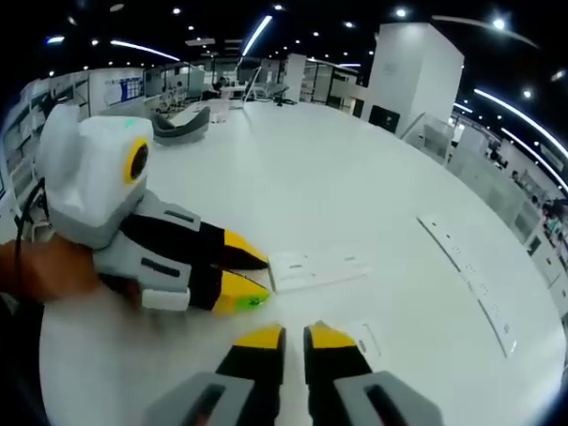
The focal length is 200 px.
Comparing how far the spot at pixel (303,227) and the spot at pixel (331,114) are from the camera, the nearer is the spot at pixel (303,227).
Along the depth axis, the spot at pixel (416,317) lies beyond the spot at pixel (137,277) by 57 mm.
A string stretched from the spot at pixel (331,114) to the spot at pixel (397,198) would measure 918 mm.
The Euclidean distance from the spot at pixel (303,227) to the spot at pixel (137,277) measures 176 mm.
